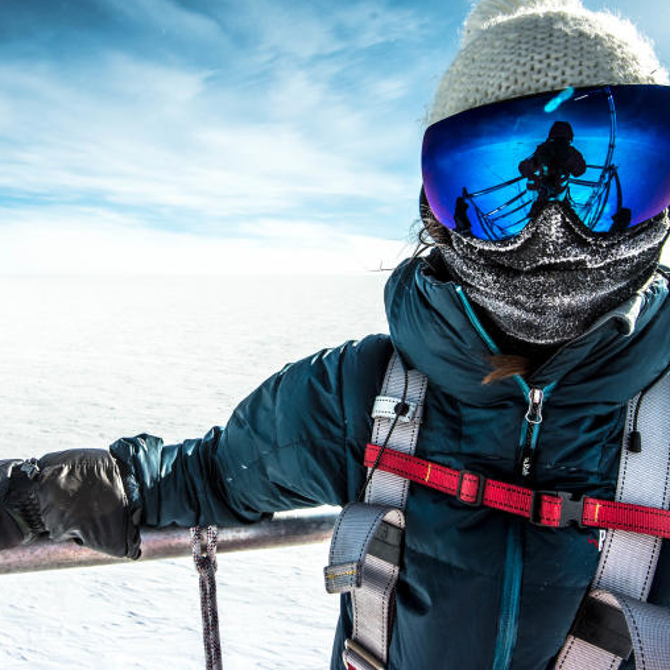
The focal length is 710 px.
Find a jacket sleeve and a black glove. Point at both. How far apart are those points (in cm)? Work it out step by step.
Jacket sleeve: pixel (264, 445), depth ≈ 56.8 cm
Black glove: pixel (4, 512), depth ≈ 56.4 cm
Difference in the image plane ≈ 21.2 cm
Depth difference = 56.8 - 56.4 = 0.4 cm
Total distance = √(difference in the image plane² + depth difference²) = √(21.2² + 0.4²) = 21.2 cm
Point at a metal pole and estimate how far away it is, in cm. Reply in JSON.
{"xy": [1, 563], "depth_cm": 56.5}
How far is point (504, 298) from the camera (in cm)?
48.1
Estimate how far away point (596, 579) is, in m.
0.46
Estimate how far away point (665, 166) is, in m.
0.49
